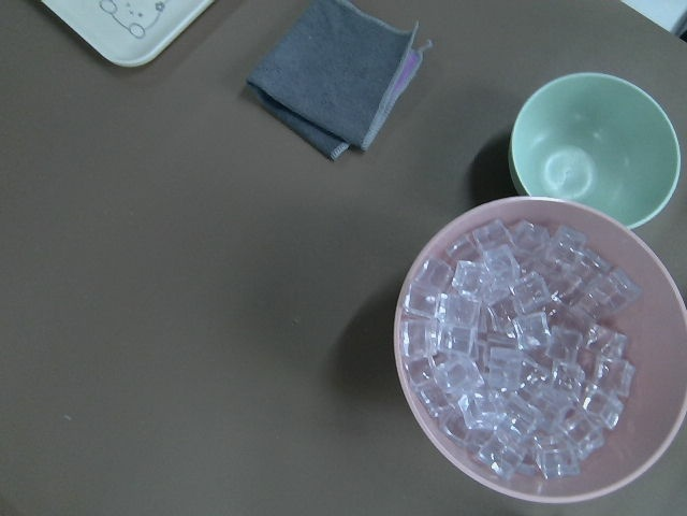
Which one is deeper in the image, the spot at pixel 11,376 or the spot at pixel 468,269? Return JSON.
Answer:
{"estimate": "spot at pixel 11,376"}
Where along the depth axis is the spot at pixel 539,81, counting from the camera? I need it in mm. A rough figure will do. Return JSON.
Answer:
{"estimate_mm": 470}
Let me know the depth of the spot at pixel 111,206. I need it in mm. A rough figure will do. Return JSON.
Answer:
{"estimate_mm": 451}
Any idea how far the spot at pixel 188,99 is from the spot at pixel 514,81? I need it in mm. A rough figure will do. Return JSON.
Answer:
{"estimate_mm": 309}
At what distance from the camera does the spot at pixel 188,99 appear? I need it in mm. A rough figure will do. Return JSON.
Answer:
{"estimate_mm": 470}
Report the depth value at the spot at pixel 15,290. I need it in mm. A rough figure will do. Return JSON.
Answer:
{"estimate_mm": 437}
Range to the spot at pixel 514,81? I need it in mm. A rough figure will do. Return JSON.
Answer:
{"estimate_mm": 470}
